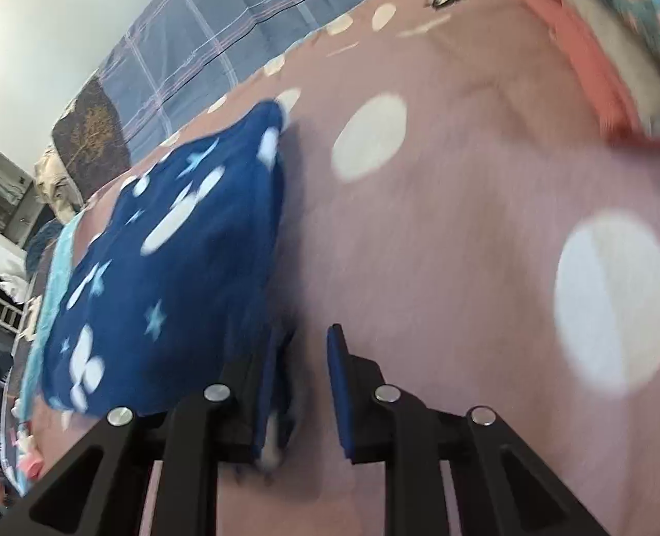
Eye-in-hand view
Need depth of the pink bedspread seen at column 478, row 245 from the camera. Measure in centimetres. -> 13.2 centimeters from the camera.
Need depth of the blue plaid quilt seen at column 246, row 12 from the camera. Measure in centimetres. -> 71.2 centimeters from the camera.
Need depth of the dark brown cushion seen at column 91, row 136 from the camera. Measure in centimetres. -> 101.6 centimeters from the camera.
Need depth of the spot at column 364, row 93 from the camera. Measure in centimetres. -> 23.9 centimeters from the camera.
